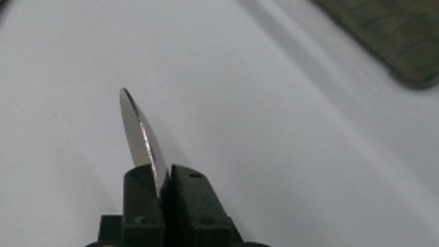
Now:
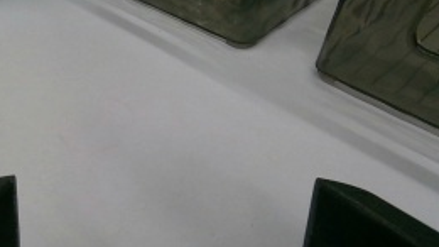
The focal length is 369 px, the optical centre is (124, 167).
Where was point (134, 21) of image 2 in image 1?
[264, 1]
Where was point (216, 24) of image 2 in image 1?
[386, 44]
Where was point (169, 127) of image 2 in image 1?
[283, 196]
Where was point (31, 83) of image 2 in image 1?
[113, 72]
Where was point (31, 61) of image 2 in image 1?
[118, 36]
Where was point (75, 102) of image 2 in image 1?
[164, 118]
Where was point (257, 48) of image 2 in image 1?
[434, 92]
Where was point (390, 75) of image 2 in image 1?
out of view
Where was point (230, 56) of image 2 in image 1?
[390, 98]
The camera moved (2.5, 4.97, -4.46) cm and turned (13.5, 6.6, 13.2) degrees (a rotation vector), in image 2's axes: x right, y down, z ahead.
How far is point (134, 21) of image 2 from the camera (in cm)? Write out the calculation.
In image 1: (264, 1)
Lens distortion: small
With the camera's turn undone = (264, 1) rotated by (-13.5, -6.6, -13.2) degrees = (181, 80)
Shift in y = 80 - 21 = 59 px
Pixels from centre = 80 - 167 = -87 px
Depth = (focal length · move down - pixels from centre · move ahead) / shift = (369 · 4.97 - (-87) · (-4.46)) / 59 = (1833.93 - 388.02) / 59 = 1445.91 / 59 = 24.5 cm
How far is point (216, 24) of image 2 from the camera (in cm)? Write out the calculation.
In image 1: (386, 44)
Lens distortion: small
With the camera's turn undone = (386, 44) rotated by (-13.5, -6.6, -13.2) degrees = (293, 95)
Shift in x = 293 - 216 = 77 px
Pixels from centre = 293 - 124 = 169 px
Depth = (focal length · move right - pixels from centre · move ahead) / shift = (369 · 2.5 - 169 · (-4.46)) / 77 = (922.5 - (-753.74)) / 77 = 1676.24 / 77 = 21.8 cm
